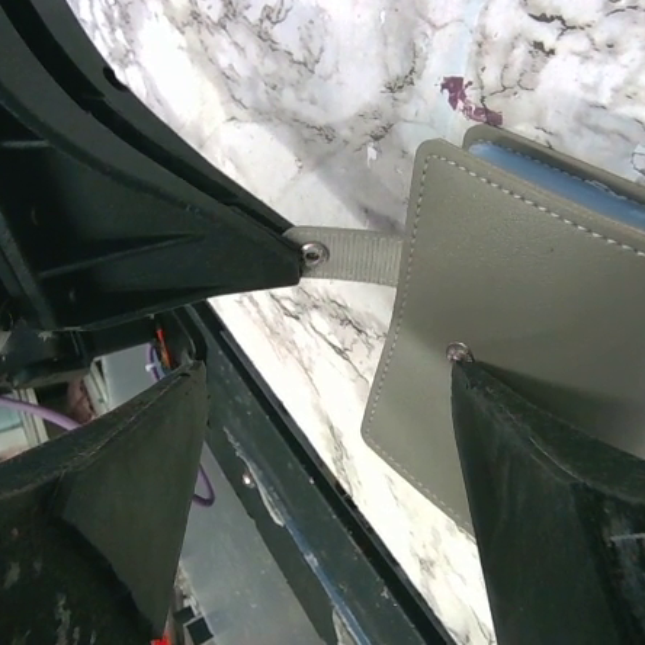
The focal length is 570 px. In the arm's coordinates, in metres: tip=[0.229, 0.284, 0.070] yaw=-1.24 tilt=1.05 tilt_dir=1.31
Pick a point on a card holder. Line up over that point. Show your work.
Card holder: pixel (586, 285)
Spot straight below the gripper: (402, 350)
Error right in the image ≈ 0.051 m
Error up in the image ≈ 0.033 m
Image right, in the arm's axes = (cos(yaw), sin(yaw)) = (cos(-1.24), sin(-1.24)) = (0.325, -0.946)
Image up, in the arm's axes = (-sin(yaw), cos(yaw)) = (0.946, 0.325)
Move = error right × image right + error up × image up = 0.051 × (0.325, -0.946) + 0.033 × (0.946, 0.325) = (0.048, -0.038) m
New position = tip + move = (0.229, 0.284) + (0.048, -0.038) = (0.277, 0.246) m
Distance to move = √(0.048² + (-0.038)²) = 0.061 m
Lined up before moving (within 0.02 m)? 0.061 ≥ 0.02, so no
